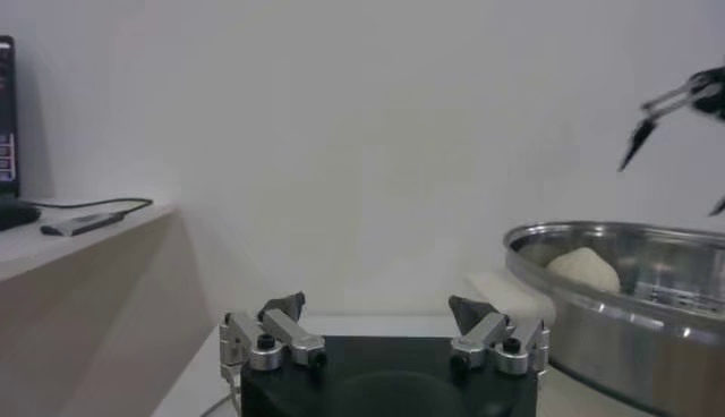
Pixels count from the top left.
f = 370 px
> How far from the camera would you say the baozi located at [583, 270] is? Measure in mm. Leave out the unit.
406
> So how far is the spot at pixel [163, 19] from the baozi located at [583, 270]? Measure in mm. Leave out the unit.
695
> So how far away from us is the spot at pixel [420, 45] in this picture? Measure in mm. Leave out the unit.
596
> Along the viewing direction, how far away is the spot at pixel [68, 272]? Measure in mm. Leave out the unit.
671
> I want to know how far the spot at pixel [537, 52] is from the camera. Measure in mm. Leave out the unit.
597
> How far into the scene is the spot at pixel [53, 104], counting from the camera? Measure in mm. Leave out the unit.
614
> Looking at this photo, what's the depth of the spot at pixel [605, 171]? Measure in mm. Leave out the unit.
635
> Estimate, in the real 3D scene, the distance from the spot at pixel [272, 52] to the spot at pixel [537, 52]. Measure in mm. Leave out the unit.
428
